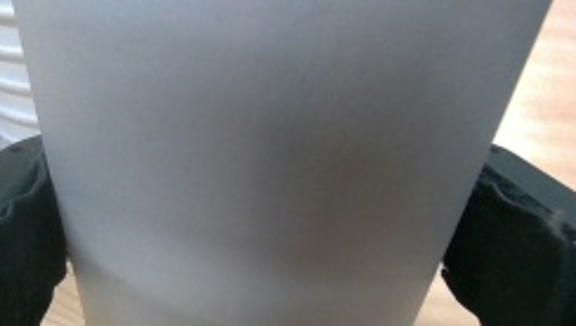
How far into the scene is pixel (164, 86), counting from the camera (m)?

Around 0.050 meters.

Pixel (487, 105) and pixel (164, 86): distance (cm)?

Around 3.6 centimeters.

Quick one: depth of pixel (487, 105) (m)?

Around 0.061 meters.

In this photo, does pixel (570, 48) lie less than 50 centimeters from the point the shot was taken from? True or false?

True.

